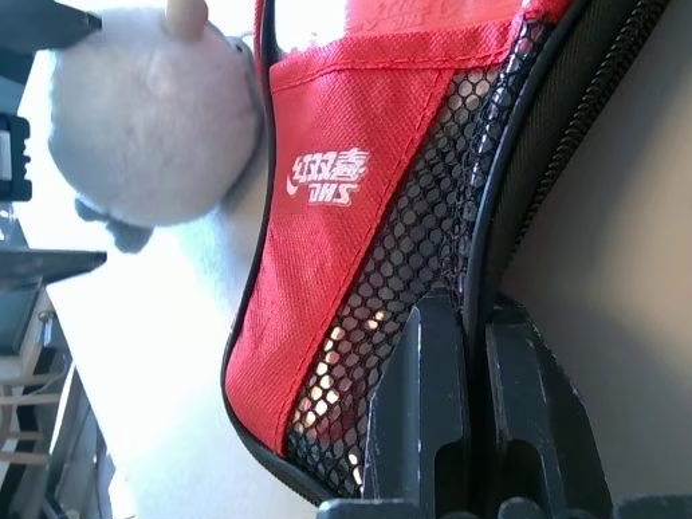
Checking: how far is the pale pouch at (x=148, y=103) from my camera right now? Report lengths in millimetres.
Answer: The depth is 193 millimetres.
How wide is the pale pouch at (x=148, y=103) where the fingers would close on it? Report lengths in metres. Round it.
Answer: 0.08 metres wide.
